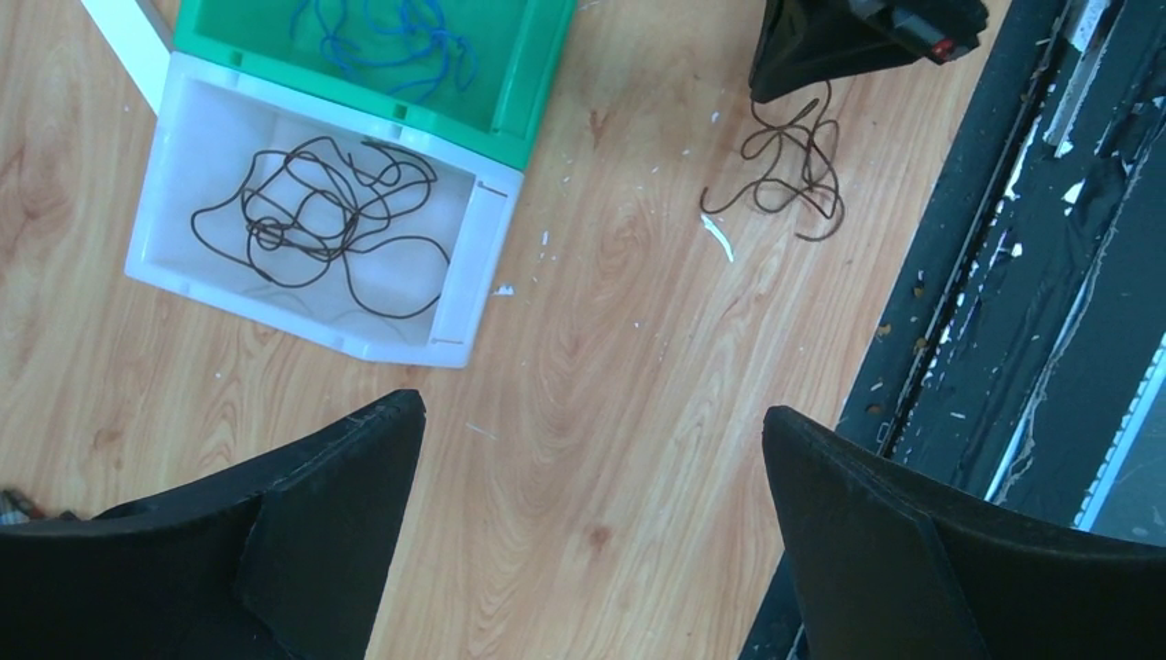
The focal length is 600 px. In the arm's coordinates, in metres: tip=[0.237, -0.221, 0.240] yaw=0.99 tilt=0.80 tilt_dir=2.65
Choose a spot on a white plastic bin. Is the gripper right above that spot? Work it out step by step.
White plastic bin: at (233, 116)
Going straight down, the gripper lands at: (631, 338)
Offset right in the image ~ -0.222 m
Offset up in the image ~ 0.126 m
Image right, in the arm's axes = (cos(yaw), sin(yaw)) = (cos(0.99), sin(0.99)) = (0.549, 0.836)
Image up, in the arm's axes = (-sin(yaw), cos(yaw)) = (-0.836, 0.549)
Move = offset right * image right + offset up * image up = -0.222 * (0.549, 0.836) + 0.126 * (-0.836, 0.549) = (-0.227, -0.116) m
Goal = tip + move = (0.237, -0.221) + (-0.227, -0.116) = (0.010, -0.337) m
Distance to move = sqrt((-0.227)**2 + (-0.116)**2) = 0.255 m
Lined up (within 0.02 m)? 0.255 >= 0.02, so no
